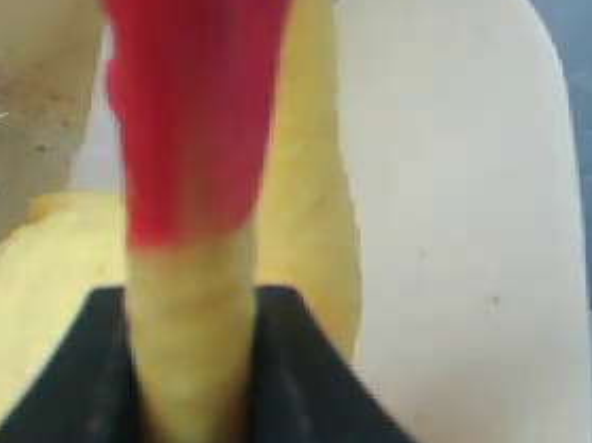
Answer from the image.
Input: Depth estimate for pixel (565, 115), please. [millimeters]
Output: Around 253 mm.
Input: Please give distance of pixel (429, 363) from pixel (474, 251). [millimeters]
Output: I'd say 29 mm.
Input: Pixel (474, 251) is how far from the camera in millimeters?
Output: Roughly 260 mm.
